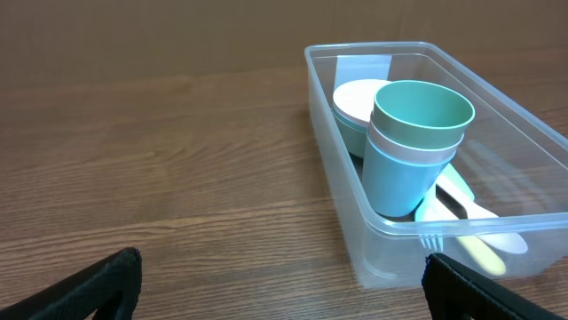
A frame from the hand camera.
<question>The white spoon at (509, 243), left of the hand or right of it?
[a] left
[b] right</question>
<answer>b</answer>
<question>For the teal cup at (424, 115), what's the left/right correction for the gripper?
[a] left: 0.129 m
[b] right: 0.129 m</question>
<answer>b</answer>
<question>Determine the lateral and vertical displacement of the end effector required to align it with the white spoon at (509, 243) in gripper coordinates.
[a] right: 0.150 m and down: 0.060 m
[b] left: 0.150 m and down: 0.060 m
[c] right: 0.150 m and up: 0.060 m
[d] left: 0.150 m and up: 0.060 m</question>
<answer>a</answer>
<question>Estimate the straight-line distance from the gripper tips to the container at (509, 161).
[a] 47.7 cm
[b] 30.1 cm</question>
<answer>b</answer>
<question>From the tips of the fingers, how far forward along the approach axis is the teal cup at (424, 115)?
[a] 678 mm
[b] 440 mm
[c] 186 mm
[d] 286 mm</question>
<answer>c</answer>
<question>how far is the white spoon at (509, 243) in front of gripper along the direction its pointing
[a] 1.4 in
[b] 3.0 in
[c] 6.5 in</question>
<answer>b</answer>
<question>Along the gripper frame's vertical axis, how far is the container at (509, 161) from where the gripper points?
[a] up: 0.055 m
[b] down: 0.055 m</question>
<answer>b</answer>
